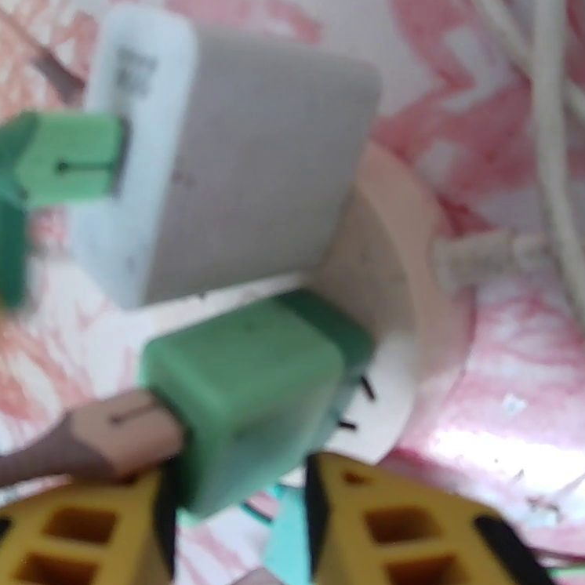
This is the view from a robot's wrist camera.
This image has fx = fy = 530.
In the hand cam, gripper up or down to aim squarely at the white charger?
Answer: Up
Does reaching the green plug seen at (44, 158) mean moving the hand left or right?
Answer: Left
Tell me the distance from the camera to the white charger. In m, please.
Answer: 0.081 meters
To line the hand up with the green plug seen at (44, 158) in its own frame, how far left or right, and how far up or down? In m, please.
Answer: Left 0.032 meters / up 0.060 meters
